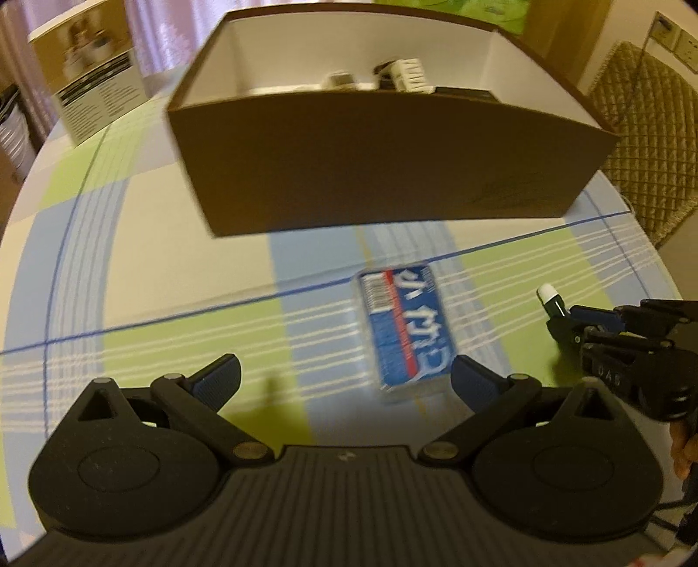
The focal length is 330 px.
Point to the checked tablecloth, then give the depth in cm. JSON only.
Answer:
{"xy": [131, 280], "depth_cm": 22.3}

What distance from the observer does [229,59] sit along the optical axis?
0.289m

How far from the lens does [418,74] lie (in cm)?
29.3

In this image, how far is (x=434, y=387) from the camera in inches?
7.87

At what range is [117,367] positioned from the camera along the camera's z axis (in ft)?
0.618

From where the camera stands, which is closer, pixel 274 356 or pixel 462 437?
pixel 462 437

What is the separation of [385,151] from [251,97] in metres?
0.089

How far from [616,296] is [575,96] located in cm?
20.4

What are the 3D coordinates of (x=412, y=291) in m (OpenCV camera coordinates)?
(0.042, 0.008, 0.203)

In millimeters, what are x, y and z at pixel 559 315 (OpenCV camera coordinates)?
(169, 29, 217)

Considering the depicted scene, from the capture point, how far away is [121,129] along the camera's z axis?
320mm

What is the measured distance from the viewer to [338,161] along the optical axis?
0.196 meters

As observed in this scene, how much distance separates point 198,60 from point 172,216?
13.6 centimetres

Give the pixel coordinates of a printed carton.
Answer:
(87, 79)

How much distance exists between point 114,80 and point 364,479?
0.492 m

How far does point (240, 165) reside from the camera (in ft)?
0.611

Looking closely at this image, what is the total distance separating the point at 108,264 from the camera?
22.7cm

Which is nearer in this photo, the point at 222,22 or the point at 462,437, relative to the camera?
the point at 462,437

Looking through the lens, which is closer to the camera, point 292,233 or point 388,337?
point 388,337
